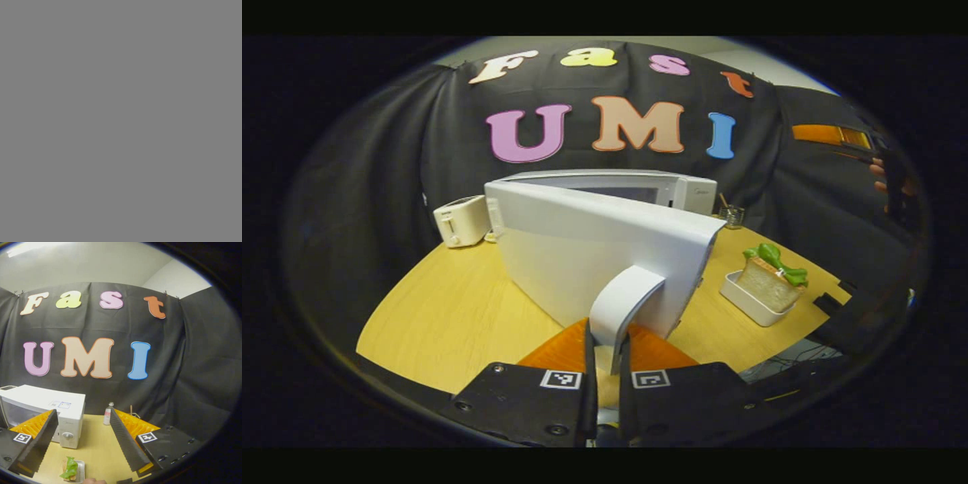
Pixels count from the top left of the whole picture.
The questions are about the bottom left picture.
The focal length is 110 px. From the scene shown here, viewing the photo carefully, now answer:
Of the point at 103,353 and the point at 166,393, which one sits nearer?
the point at 103,353

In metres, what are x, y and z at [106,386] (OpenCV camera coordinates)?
(-0.101, 0.191, 0.746)

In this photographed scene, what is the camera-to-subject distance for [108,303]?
750mm

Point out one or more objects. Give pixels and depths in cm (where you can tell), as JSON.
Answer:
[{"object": "microwave", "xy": [44, 401], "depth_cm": 35.1}, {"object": "sandwich", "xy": [71, 468]}, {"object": "small bottle", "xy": [107, 415], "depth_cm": 62.3}]

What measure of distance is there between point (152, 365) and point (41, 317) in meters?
1.006

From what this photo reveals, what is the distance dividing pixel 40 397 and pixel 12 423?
0.911 ft

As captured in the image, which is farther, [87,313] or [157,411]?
[157,411]

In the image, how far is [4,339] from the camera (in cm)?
53.5

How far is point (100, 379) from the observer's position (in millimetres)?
734

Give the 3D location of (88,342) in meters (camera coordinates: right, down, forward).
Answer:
(-0.223, -0.163, 0.713)

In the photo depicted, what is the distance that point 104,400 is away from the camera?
747 millimetres

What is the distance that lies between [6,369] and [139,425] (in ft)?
3.674

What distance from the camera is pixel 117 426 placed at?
0.110m

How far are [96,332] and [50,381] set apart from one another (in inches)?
21.08

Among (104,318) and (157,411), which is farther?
(157,411)

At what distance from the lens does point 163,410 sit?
864 millimetres

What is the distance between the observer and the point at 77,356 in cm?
69.8

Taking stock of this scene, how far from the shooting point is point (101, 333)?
0.733 m
